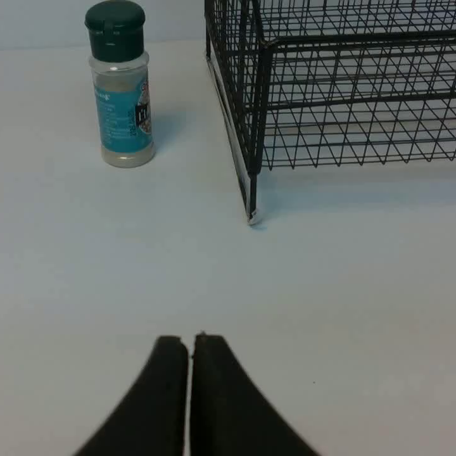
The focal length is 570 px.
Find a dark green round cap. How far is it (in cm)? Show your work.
Position in the image: (121, 45)
Edge pixels: (88, 31), (142, 31)
Size in the image = 142 - 88 = 54 px
Actual size ~ 3.2 cm
Distance = focal length * actual size / size in the image = 570 * 3.2 / 54 = 33.8 cm
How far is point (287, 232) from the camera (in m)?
0.357
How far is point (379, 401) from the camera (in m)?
0.268
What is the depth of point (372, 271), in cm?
33.3
